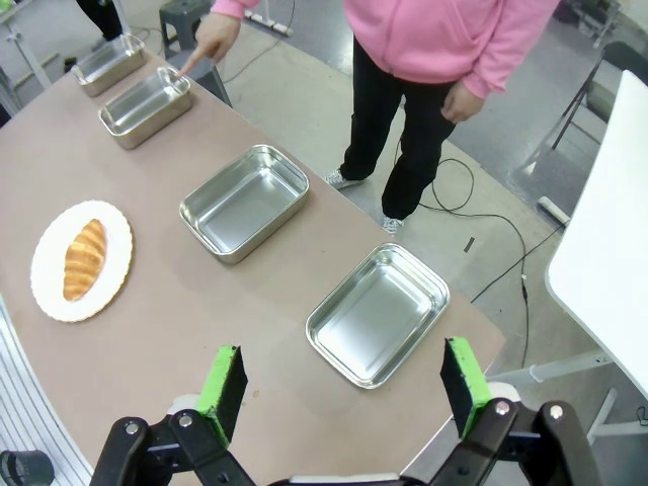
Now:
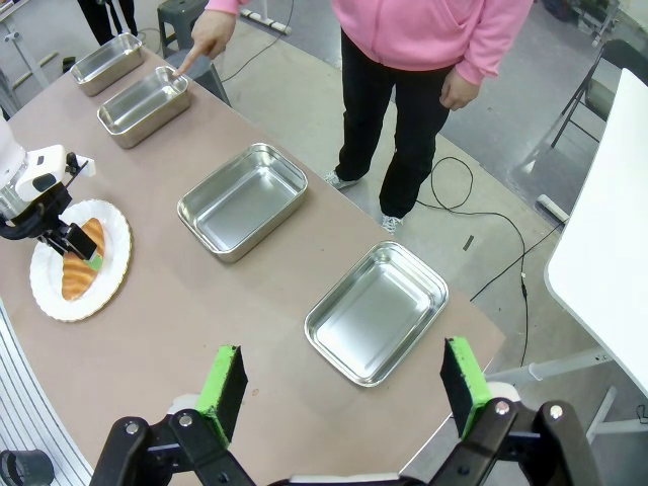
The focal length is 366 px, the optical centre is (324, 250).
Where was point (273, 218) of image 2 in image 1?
[275, 219]
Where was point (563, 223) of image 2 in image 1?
[564, 225]
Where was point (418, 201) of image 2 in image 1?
[420, 204]
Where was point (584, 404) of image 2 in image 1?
[585, 405]
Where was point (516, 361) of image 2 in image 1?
[517, 363]
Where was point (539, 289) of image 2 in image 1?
[539, 290]
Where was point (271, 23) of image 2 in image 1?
[273, 25]
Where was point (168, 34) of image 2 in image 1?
[170, 36]
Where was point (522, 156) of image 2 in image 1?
[523, 157]
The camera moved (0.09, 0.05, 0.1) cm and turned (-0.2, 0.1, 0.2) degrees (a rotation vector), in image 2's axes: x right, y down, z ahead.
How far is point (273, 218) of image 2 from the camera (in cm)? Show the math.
Match in image 1: (275, 219)
Lens distortion: small
Without the rotation = (275, 219) rotated by (0.2, -0.1, -0.2) degrees = (274, 218)
Shift in x = 274 − 273 = 1 px, too small to triangulate
Depth by eye ≈ 53.3 cm
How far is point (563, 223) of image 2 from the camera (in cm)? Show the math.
Match in image 1: (564, 225)
Lens distortion: too large to triangulate
Depth by eye ≈ 165.2 cm
